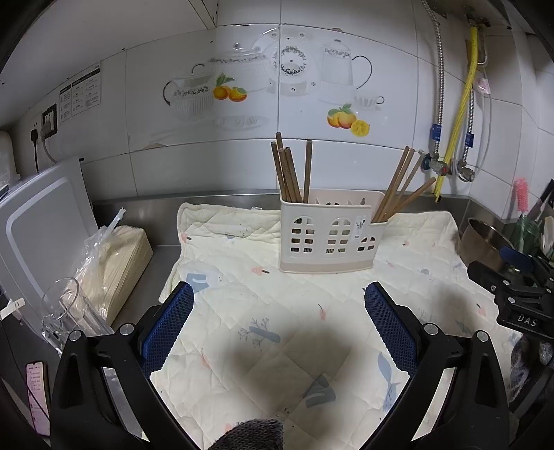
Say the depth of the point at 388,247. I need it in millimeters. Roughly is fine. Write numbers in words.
four hundred fifty-eight millimetres

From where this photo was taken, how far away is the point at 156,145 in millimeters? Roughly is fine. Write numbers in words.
three hundred seventy-six millimetres

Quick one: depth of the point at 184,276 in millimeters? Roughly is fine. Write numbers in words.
three hundred forty-two millimetres

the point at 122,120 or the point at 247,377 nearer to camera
the point at 247,377

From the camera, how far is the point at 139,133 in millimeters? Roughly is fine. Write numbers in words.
three hundred fifty-four millimetres

